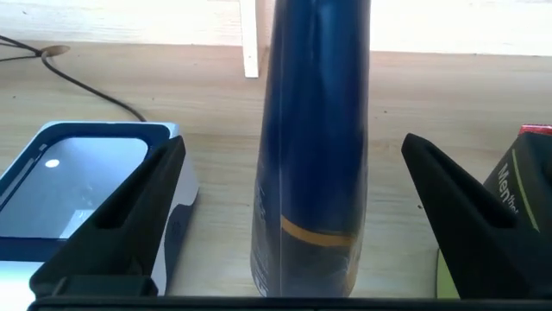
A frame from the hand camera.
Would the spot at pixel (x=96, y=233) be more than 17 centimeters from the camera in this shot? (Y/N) N.
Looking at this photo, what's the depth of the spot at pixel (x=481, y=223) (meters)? It's about 0.077 meters away.
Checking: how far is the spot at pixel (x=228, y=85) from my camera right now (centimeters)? Around 33.7 centimeters.
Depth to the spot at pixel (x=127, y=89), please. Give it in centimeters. The depth is 34.0 centimeters.
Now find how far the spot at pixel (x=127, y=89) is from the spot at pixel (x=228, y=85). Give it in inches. Best guess: 4.9 inches.
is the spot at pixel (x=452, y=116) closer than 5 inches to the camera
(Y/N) N.
